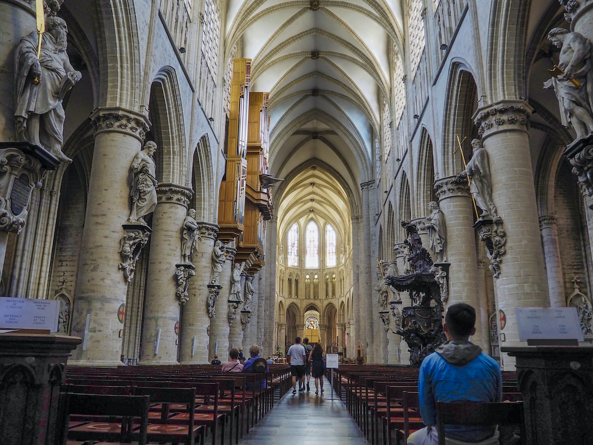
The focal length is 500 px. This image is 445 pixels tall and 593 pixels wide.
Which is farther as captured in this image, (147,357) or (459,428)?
(147,357)

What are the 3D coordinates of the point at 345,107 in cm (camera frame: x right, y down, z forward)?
(313, -735, 3153)

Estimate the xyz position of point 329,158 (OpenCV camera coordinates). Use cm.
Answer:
(256, -499, 3866)

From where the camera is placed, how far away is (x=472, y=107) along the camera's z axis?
1386 cm

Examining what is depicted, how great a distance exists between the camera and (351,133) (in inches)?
1281

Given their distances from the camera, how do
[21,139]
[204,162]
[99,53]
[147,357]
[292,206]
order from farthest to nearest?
[292,206] > [204,162] > [147,357] > [99,53] > [21,139]

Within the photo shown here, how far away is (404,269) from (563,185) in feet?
22.2

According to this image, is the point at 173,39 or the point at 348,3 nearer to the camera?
the point at 173,39

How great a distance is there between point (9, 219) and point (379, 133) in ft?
80.6

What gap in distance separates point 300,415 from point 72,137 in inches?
467

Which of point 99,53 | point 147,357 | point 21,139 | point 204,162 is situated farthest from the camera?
point 204,162

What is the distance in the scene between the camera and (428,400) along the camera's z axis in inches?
111

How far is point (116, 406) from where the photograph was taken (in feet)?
9.98

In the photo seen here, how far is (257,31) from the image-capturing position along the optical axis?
24953 mm

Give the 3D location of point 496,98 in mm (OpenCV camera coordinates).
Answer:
(4178, -2592, 10328)

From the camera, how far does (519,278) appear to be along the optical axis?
9.38 m

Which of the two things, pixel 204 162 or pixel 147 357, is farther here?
pixel 204 162

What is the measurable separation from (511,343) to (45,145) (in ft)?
27.5

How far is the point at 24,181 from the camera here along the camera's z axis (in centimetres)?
605

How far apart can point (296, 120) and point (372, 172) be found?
6.26m

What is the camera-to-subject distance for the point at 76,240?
60.0 feet

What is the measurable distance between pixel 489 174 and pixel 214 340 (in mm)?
12929

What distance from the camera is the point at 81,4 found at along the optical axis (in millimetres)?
10938
